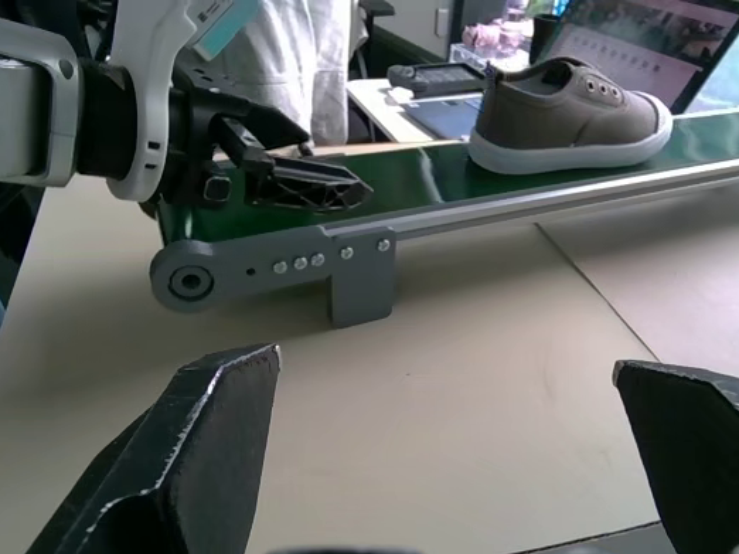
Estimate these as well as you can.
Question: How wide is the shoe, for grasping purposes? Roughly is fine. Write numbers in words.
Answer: Seven centimetres

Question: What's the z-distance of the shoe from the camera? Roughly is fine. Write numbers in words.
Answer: Thirty-six centimetres

